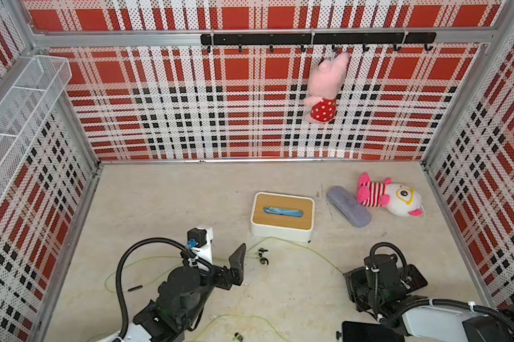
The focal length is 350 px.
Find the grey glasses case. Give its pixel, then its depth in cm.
(344, 201), 108.6 cm
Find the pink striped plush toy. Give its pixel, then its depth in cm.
(401, 200), 102.5 cm
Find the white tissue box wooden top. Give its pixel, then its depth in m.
(273, 215), 1.063 m
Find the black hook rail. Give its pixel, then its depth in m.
(396, 38), 0.895 m
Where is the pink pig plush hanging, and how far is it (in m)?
(325, 79), 0.933 m
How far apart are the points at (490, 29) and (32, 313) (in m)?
1.397
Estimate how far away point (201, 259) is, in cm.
67.6
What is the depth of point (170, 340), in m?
0.617
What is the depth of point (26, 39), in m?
0.893
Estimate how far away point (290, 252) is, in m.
1.011
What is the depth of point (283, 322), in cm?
88.0
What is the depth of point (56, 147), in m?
1.065
